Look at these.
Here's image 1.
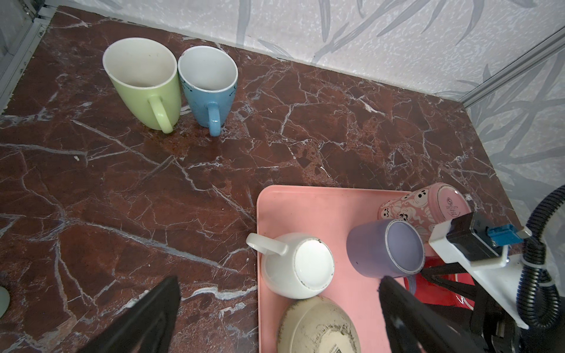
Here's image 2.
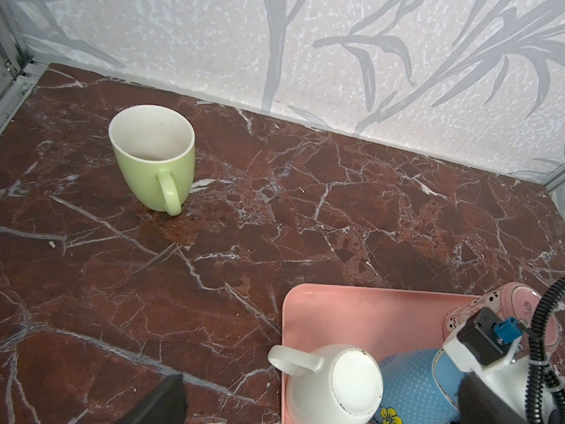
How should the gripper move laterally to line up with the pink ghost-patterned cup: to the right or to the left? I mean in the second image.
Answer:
right
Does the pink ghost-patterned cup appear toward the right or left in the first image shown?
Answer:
right
